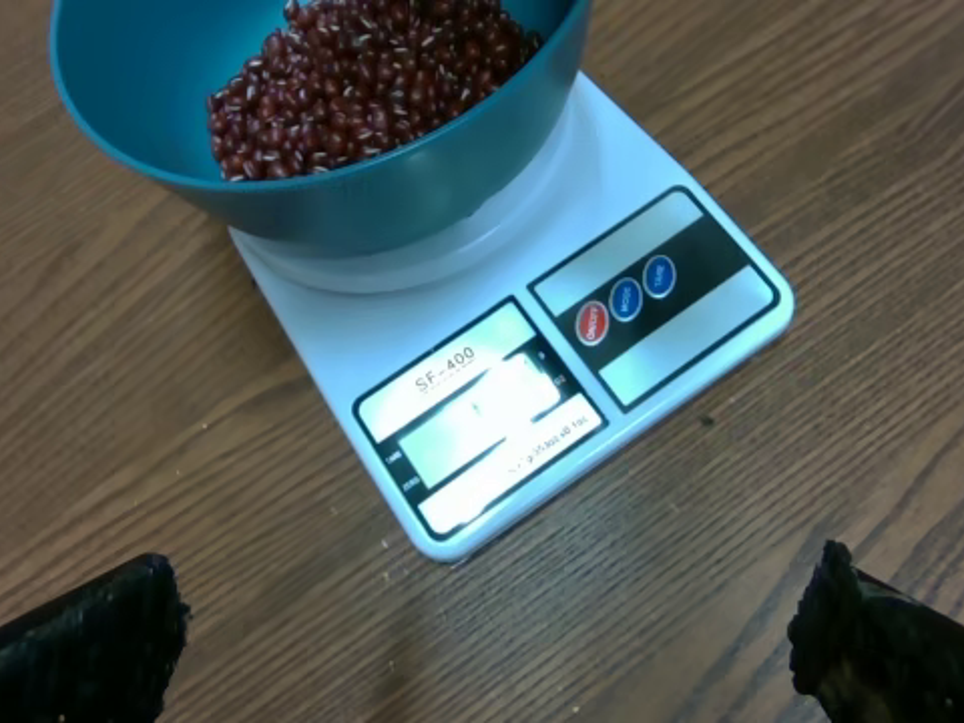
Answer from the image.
Query: What left-right and up-down translation of the end effector aligns it with the bowl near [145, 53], leaving depth alone (centimeters)? Leave out the unit. Positive means left and down.
Result: (12.3, -7.0)
Query: sideways move needed to align with the scale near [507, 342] (centimeters)? Leave out the unit. Positive means left.
Result: -0.2
Query: would 9 cm of forward travel leave the gripper short of the bowl
Answer yes or no.
Result: yes
